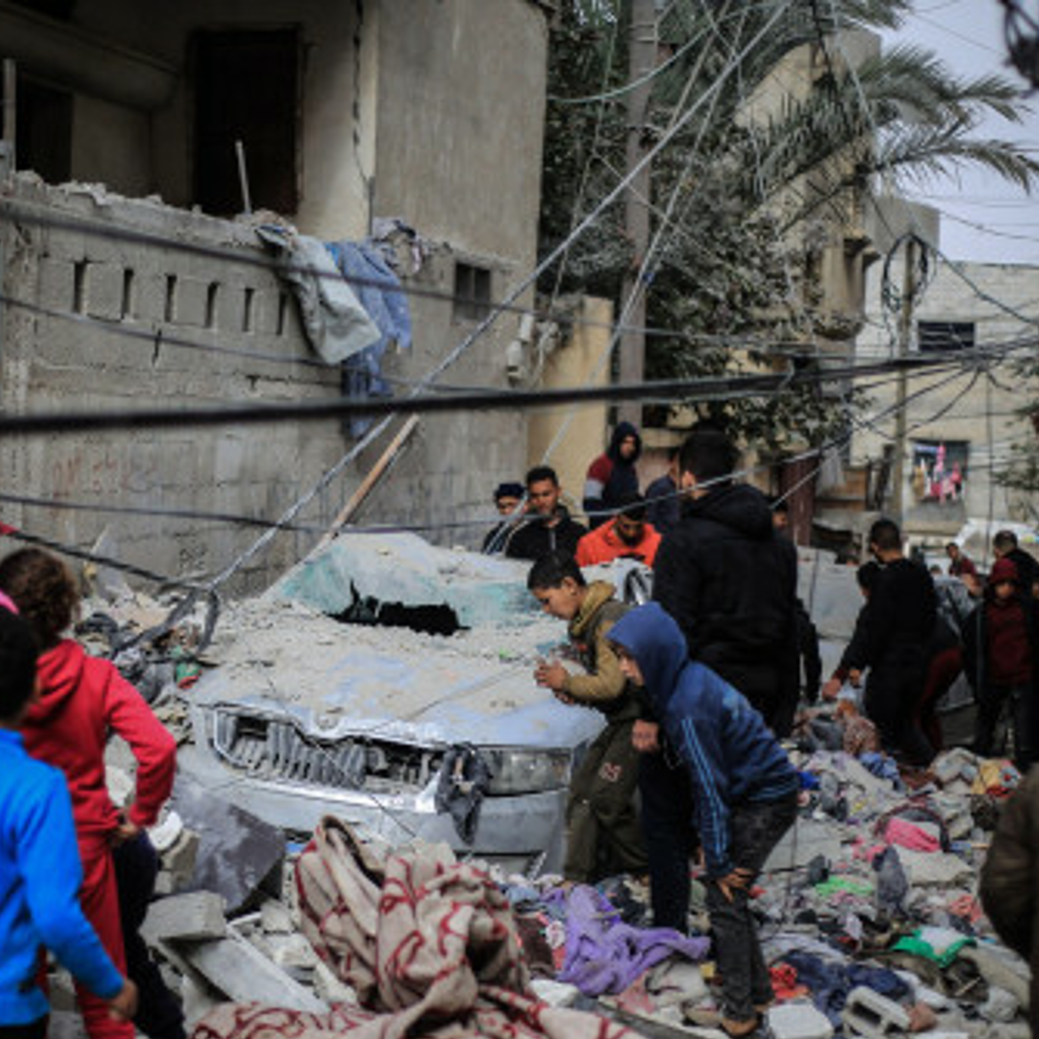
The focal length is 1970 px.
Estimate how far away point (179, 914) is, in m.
5.977
